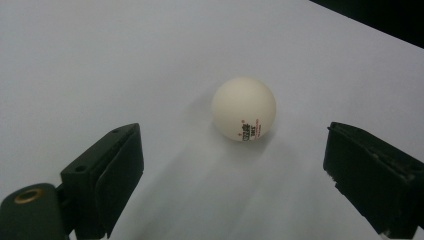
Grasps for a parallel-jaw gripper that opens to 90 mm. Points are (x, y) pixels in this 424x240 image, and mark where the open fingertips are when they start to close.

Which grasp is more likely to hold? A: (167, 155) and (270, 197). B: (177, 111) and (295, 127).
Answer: B

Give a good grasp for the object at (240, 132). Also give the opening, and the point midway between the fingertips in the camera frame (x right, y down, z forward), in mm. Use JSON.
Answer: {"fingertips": [[194, 108], [282, 141]], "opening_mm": 61, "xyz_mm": [16, 3, 143]}

